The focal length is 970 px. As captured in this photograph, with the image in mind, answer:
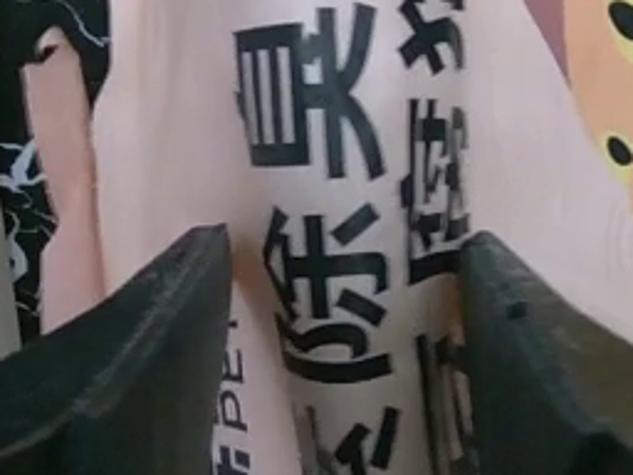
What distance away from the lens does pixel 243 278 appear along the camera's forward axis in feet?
0.458

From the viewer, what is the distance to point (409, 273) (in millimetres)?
132

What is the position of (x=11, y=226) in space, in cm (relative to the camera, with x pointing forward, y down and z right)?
(33.4, -0.4, -10.4)

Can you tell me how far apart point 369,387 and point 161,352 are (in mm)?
43

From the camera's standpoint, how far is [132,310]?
0.110 meters

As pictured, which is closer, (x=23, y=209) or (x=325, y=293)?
(x=325, y=293)

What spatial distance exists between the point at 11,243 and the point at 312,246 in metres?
0.229

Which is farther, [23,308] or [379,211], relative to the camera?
[23,308]

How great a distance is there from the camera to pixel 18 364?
94 mm

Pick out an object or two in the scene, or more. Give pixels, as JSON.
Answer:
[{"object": "pink-orange printed bag", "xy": [550, 25]}]

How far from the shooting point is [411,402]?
135 mm

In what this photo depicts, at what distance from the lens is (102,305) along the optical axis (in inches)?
4.40

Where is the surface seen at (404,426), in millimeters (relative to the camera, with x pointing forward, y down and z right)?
(136, 26, 12)

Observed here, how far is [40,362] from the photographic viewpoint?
0.311 ft

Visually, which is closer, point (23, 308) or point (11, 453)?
point (11, 453)

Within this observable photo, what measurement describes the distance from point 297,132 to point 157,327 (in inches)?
1.41

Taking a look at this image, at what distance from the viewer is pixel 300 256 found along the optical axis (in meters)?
0.132
